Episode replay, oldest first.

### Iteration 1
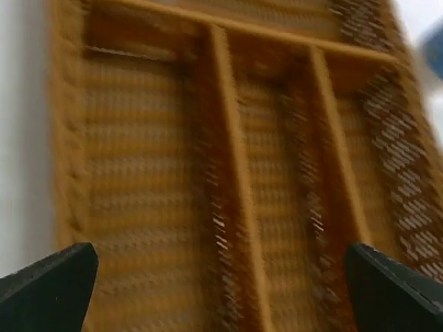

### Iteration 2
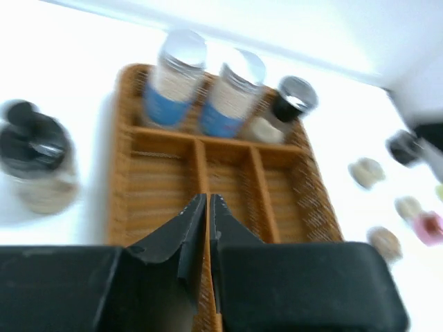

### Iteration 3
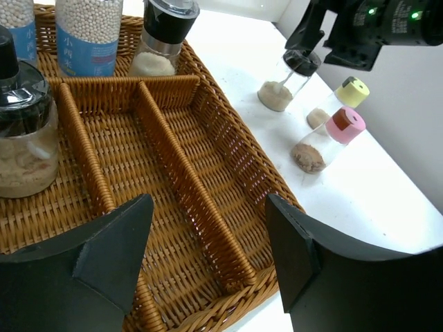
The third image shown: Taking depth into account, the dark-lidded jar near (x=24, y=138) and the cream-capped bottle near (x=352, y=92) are 18.9 inches apart.
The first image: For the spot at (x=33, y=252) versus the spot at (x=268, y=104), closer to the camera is the spot at (x=33, y=252).
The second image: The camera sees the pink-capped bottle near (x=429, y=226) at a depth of 15.1 inches.
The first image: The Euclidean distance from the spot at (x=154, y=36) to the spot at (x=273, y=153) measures 4.9 inches.
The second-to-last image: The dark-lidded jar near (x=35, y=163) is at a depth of 8.8 inches.
